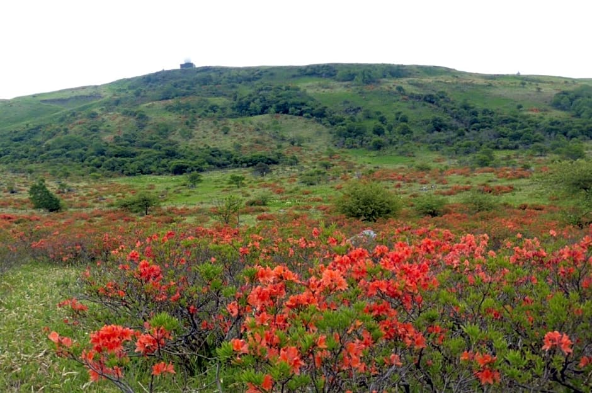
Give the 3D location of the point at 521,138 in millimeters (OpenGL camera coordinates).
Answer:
(38119, 9835, -64562)

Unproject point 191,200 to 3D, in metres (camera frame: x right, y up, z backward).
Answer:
(-8.13, -0.32, -29.64)

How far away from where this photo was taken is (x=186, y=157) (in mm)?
63688

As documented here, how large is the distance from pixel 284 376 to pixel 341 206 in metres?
17.8

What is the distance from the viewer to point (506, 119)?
257ft

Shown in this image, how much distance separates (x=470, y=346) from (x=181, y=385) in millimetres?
2541

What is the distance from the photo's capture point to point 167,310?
416cm

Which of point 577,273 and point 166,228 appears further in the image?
point 166,228

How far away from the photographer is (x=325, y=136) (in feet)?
262

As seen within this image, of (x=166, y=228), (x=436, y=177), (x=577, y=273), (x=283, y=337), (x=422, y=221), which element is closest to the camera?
(x=283, y=337)

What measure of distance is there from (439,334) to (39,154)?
8339 cm

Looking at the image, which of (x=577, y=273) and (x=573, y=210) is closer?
(x=577, y=273)

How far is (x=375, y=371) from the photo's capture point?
2.53 m

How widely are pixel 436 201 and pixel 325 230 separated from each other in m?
16.2

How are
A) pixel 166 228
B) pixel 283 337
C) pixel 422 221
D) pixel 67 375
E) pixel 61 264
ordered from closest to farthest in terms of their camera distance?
1. pixel 283 337
2. pixel 67 375
3. pixel 166 228
4. pixel 61 264
5. pixel 422 221

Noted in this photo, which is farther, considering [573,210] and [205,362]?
[573,210]

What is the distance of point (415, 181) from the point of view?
32.6 m

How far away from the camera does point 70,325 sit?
186 inches

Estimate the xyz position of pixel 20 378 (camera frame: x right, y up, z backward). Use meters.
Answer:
(-2.73, -1.80, -3.79)

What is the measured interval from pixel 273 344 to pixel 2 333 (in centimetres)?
469

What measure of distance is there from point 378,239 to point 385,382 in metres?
4.60

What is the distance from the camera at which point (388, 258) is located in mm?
3209

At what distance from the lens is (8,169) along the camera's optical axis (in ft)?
192
